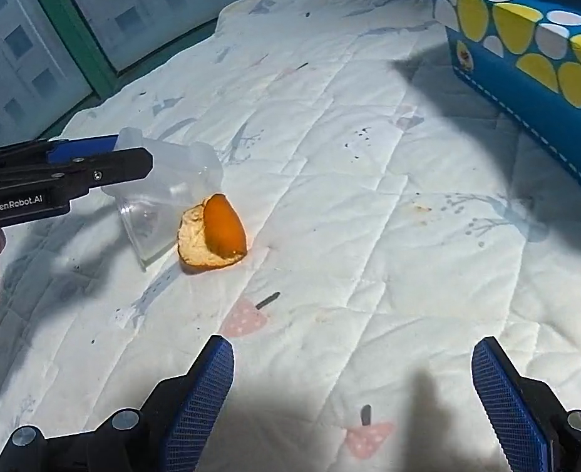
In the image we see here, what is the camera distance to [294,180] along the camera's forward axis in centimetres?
26.4

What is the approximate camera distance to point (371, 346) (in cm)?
16.9

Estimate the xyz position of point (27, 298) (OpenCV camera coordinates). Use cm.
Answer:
(-27.3, 6.1, 32.6)

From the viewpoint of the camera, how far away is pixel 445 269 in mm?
177

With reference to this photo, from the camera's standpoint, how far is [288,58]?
0.405 metres

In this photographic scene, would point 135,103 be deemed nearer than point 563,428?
No

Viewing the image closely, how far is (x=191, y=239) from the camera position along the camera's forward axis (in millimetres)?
240

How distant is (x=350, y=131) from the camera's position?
0.275 metres

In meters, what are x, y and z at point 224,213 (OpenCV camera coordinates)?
(-0.041, -0.014, 0.236)

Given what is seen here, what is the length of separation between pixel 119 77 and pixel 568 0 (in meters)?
0.707

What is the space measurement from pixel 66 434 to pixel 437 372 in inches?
9.43

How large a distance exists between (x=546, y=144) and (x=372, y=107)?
5.45 inches

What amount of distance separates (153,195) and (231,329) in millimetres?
100

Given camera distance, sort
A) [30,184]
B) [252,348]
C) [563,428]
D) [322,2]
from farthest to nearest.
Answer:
[322,2], [252,348], [30,184], [563,428]

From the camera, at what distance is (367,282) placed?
19.1cm

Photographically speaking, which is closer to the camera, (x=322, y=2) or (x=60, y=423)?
(x=60, y=423)

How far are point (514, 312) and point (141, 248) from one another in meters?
0.233

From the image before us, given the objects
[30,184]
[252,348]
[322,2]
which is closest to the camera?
[30,184]

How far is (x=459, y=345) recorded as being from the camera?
15.1cm

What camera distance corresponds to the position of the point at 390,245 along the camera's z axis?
0.200 m

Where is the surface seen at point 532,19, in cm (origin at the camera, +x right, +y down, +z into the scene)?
(11.4, -10.9, 14.0)

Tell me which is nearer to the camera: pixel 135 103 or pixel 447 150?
pixel 447 150

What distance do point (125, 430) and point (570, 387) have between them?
6.20 inches
